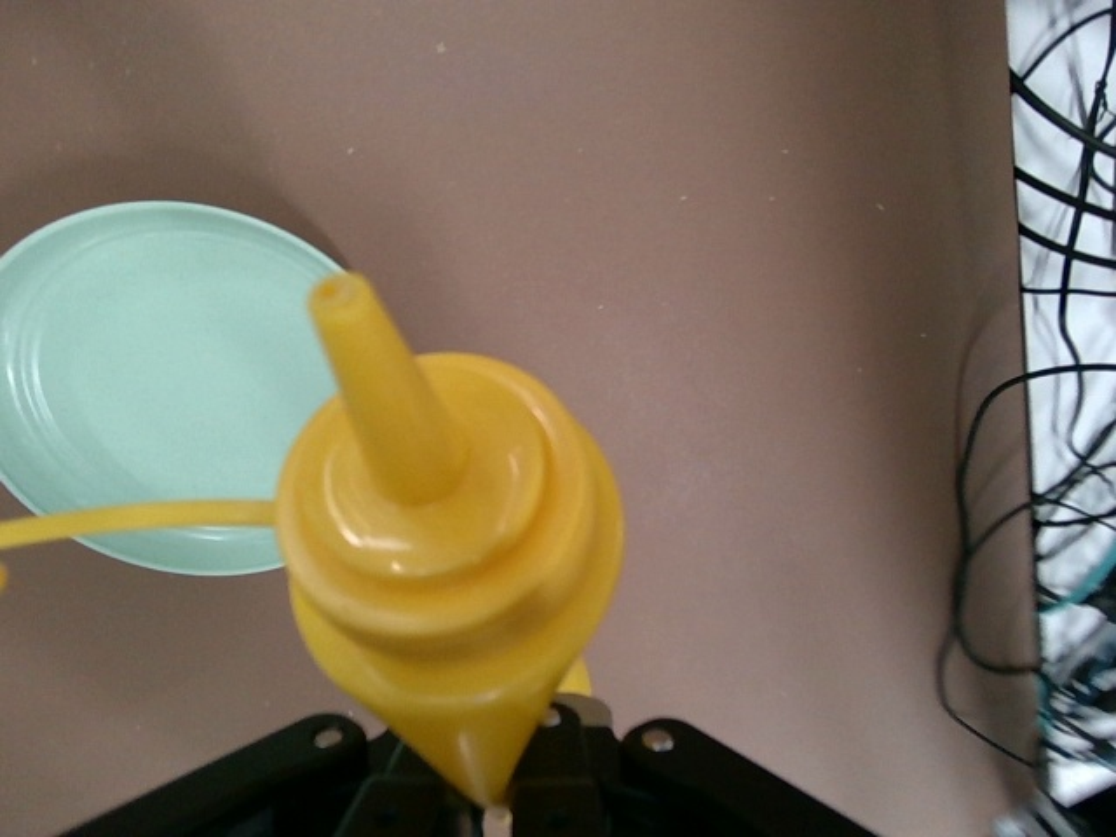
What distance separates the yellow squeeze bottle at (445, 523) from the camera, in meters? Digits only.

0.086

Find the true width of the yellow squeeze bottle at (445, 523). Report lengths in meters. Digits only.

0.052

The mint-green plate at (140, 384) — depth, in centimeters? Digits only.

33.4

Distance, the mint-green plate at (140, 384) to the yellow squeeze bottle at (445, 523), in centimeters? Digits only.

31.8

